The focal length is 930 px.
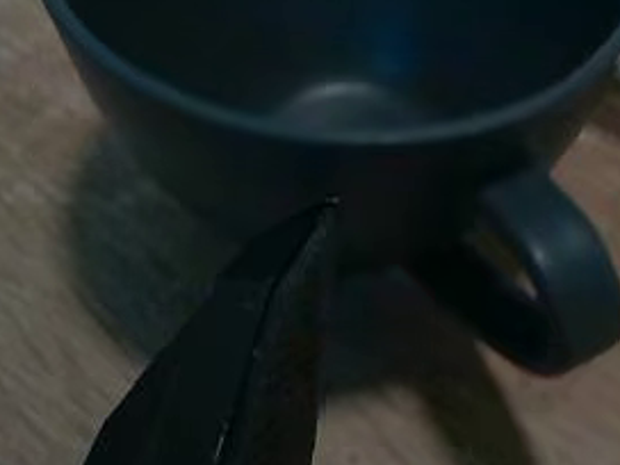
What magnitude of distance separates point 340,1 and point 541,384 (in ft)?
0.30

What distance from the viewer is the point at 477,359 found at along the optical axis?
0.577 ft

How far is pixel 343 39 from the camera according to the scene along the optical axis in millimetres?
204

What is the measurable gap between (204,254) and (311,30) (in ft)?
0.17

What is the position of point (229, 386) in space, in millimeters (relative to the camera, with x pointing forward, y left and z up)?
(77, 6, -12)

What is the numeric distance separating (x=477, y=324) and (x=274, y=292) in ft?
0.24

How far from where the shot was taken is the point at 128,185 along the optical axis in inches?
8.03

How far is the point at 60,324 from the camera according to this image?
0.18 meters

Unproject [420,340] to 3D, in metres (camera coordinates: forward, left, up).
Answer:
(0.179, -0.022, -0.021)

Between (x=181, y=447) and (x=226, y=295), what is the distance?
0.02 m

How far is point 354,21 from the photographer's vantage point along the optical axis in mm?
202

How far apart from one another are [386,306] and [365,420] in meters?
0.02

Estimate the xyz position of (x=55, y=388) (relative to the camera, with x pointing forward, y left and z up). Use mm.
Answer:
(177, 44, -27)

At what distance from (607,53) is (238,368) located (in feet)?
0.26

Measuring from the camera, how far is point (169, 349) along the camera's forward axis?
83mm

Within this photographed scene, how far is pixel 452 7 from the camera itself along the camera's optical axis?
194 mm

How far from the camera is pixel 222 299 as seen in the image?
0.285 feet

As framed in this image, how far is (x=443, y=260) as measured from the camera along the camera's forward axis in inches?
6.18
